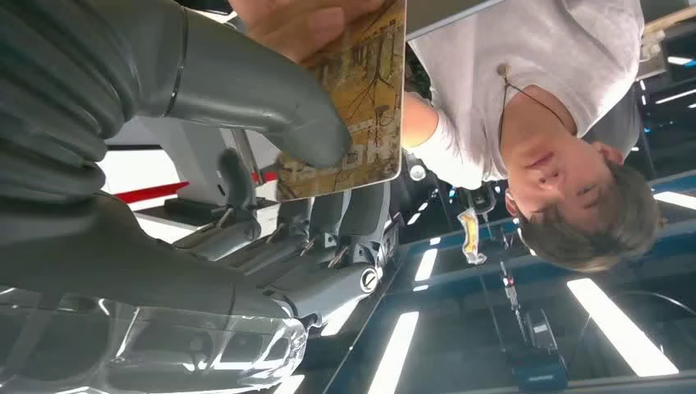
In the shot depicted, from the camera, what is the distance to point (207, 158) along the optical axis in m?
1.344
